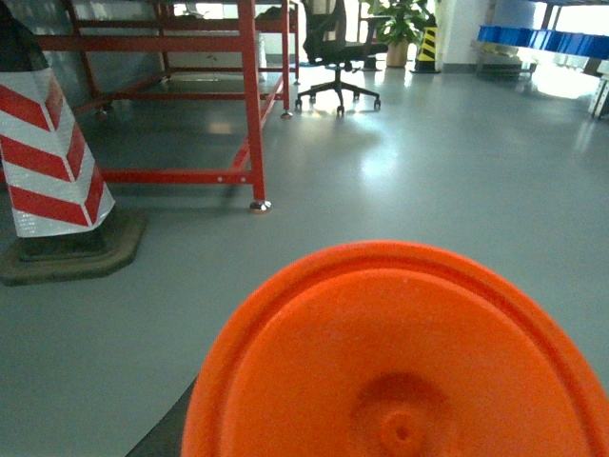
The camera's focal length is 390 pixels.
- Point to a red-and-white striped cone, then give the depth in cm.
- column 48, row 153, 99cm
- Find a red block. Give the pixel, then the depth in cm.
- I can't answer that: there isn't a red block in the photo.
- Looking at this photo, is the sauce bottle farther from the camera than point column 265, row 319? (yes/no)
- I don't see the sauce bottle anywhere in the frame.
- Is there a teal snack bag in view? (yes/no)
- no
